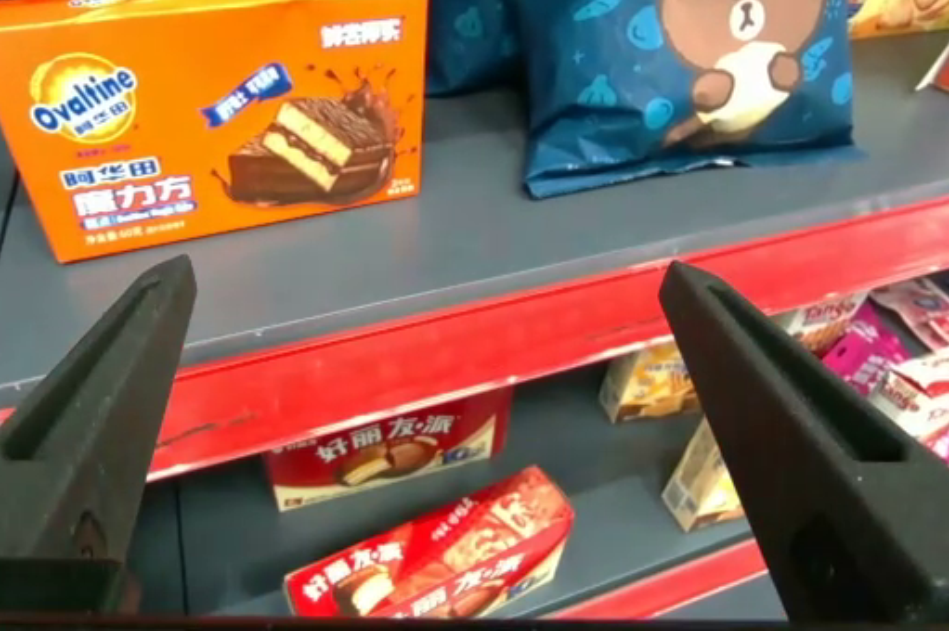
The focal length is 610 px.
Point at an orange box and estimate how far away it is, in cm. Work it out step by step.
Position in the image: (199, 114)
Opposite edges: (3, 134), (423, 98)
Apparent span = √((423 − 3)² + (134 − 98)²) = 422 px
Real span ≈ 17.9 cm
Depth = focal length × real span ÷ apparent span = 610 × 17.9 ÷ 422 = 25.9 cm
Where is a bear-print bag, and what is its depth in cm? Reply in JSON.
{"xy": [689, 65], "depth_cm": 29.7}
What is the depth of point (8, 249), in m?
0.283
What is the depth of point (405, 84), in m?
0.288
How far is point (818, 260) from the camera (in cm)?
31.7
